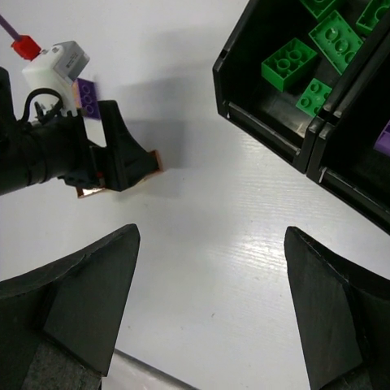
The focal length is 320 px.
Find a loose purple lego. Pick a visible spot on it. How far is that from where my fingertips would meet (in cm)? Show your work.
Where the fingertips would meet: pixel (209, 233), depth ~ 14.9 cm
Loose purple lego: pixel (85, 96), depth ~ 47.7 cm
Ahead = object depth - fingertip depth = 47.7 - 14.9 = 32.8 cm
Right of the fingertips ~ -19.9 cm
Down from the fingertips ~ -16.5 cm
Distance = sqrt(ahead**2 + right**2 + down**2) = sqrt(32.8**2 + (-19.9)**2 + (-16.5)**2) = 41.8 cm
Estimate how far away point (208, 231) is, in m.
0.40
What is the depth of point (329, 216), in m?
0.32
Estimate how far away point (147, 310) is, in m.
0.46
